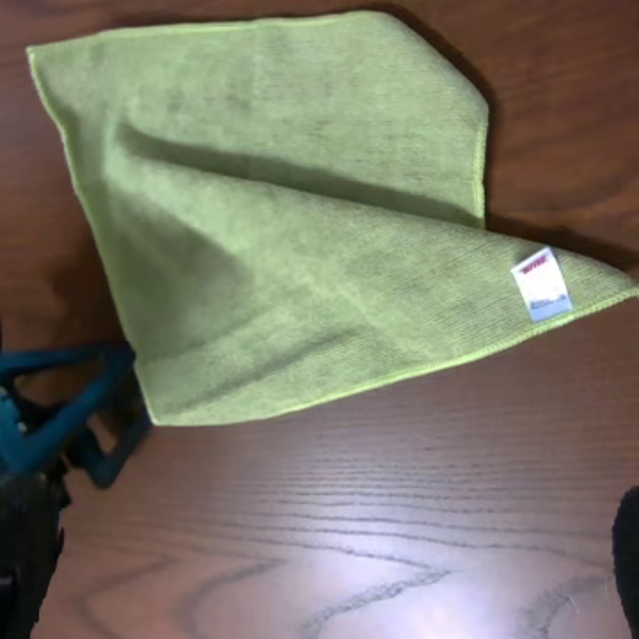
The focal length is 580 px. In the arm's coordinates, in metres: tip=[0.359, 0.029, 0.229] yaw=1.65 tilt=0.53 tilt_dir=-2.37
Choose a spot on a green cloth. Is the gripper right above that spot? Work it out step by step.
Green cloth: pixel (276, 139)
Going straight down, the gripper lands at: (487, 369)
Error right in the image ≈ -0.130 m
Error up in the image ≈ 0.139 m
Image right, in the arm's axes = (cos(yaw), sin(yaw)) = (cos(1.65), sin(1.65)) = (-0.079, 0.997)
Image up, in the arm's axes = (-sin(yaw), cos(yaw)) = (-0.997, -0.079)
Move = error right · image right + error up · image up = -0.130 · (-0.079, 0.997) + 0.139 · (-0.997, -0.079) = (-0.128, -0.141) m
Target = tip + move = (0.359, 0.029) + (-0.128, -0.141) = (0.231, -0.112) m
Length of the move = √((-0.128)² + (-0.141)²) = 0.190 m
Lined up (within 0.02 m)? 0.190 ≥ 0.02, so no
